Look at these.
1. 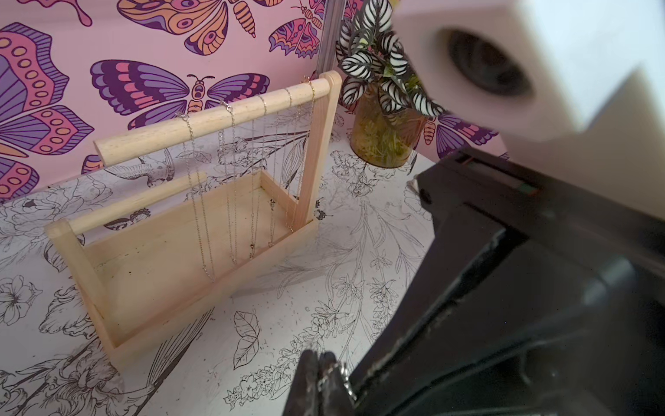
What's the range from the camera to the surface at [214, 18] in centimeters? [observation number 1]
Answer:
About 54.5 centimetres
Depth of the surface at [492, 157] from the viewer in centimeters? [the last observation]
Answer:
About 12.4 centimetres
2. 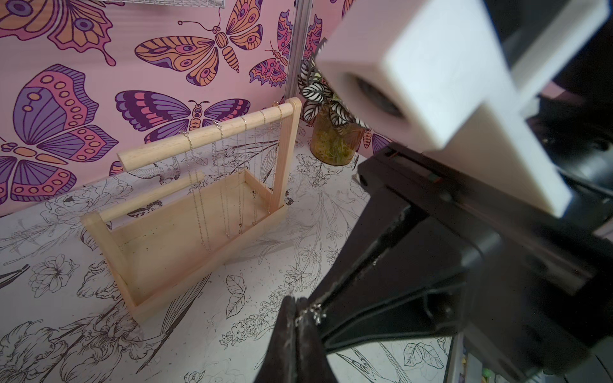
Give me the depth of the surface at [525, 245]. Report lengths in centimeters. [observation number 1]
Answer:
About 9.1 centimetres
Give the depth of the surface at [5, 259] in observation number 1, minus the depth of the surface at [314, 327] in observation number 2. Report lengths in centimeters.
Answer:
28.3 centimetres
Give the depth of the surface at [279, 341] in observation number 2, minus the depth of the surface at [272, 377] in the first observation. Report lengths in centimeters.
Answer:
-27.2 centimetres
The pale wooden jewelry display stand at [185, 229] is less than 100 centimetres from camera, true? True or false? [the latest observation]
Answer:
True
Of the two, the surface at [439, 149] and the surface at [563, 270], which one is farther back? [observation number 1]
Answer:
The surface at [439, 149]
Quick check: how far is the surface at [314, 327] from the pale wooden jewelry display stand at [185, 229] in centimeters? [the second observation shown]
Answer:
About 41.9 centimetres
